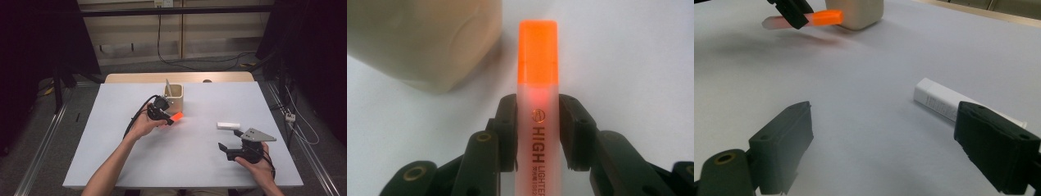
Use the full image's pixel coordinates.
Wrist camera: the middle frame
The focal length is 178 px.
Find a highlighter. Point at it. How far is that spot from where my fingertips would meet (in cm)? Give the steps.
Where the fingertips would meet: pixel (536, 108), depth ≈ 11.2 cm
Highlighter: pixel (537, 101), depth ≈ 8.1 cm
Ahead = object depth - fingertip depth = 8.1 - 11.2 = -3.1 cm
Right of the fingertips ≈ -0.2 cm
Down from the fingertips ≈ -0.5 cm
Total distance = sqrt(ahead^2 + right^2 + down^2) = sqrt((-3.1)^2 + (-0.2)^2 + (-0.5)^2) = 3.1 cm
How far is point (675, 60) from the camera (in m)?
0.15
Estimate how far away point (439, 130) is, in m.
0.13
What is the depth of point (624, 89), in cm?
14.4
